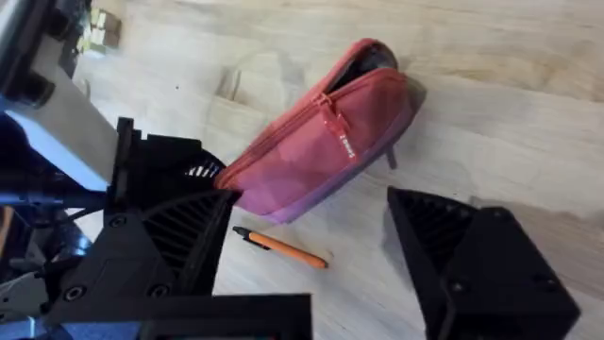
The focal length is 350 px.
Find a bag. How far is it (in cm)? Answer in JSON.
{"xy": [321, 142], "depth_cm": 31.0}
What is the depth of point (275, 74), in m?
0.456
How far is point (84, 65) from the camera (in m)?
0.812
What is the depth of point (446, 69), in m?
0.328
